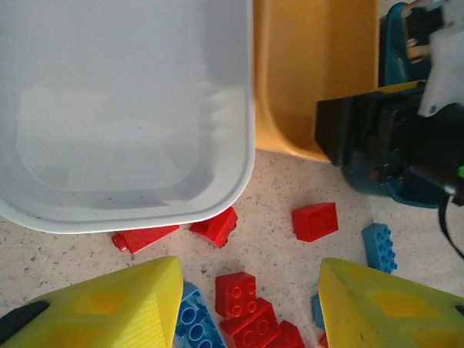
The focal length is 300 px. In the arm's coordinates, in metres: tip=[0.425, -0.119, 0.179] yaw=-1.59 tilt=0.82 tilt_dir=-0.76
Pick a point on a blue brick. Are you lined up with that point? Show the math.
Blue brick: pixel (378, 244)
Where the gripper would land if lowered straight down: (133, 228)
Gap right in the image ≈ 0.309 m
Gap up in the image ≈ -0.041 m
Image right, in the arm's axes = (cos(yaw), sin(yaw)) = (cos(-1.59), sin(-1.59)) = (-0.019, -1.000)
Image up, in the arm's axes = (-sin(yaw), cos(yaw)) = (1.000, -0.019)
Move = gap right × image right + gap up × image up = 0.309 × (-0.019, -1.000) + (-0.041) × (1.000, -0.019) = (-0.047, -0.308) m
New position = tip + move = (0.425, -0.119) + (-0.047, -0.308) = (0.378, -0.427) m
Distance to move = √((-0.047)² + (-0.308)²) = 0.312 m
Lined up (within 0.02 m)? 0.312 ≥ 0.02, so no
